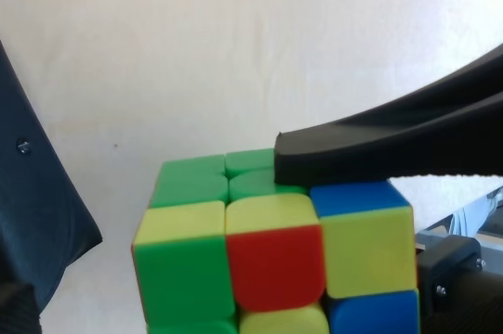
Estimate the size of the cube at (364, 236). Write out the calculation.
Physical size ≈ 2.5 cm
Edges: (358, 183), (372, 293)
Size in pixels = √((372 - 358)² + (293 - 183)²) = 111 px
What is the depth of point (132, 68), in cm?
37.1
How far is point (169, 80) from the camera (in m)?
0.390
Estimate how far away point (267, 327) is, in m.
0.120
